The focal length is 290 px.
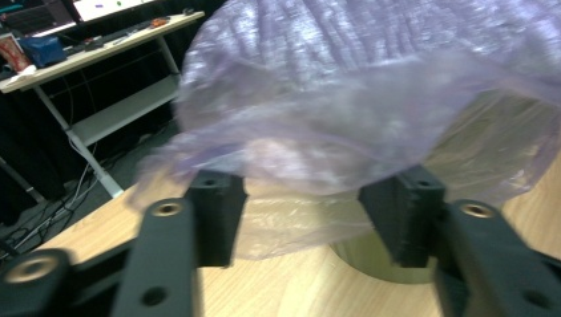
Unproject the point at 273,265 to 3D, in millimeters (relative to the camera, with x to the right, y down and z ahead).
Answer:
(-8, 112, 301)

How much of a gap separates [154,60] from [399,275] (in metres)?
2.169

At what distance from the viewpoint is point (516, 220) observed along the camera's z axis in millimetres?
281

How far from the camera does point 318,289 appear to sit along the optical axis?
0.269 m

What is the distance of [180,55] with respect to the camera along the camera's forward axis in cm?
212.4

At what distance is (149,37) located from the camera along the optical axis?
149.9 cm

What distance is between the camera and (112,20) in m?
1.702

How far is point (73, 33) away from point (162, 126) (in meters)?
0.844

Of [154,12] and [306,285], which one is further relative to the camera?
[154,12]

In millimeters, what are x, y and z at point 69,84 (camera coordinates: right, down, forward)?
(-1254, -443, 1701)

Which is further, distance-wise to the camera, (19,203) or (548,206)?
(19,203)

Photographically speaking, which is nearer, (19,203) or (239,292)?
(239,292)

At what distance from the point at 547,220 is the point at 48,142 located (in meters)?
2.209

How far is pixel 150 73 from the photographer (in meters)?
2.020

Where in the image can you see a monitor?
(105, 4)

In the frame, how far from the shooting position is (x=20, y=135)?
161.8 centimetres

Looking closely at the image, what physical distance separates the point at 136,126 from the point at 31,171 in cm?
67.1

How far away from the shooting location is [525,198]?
298 millimetres
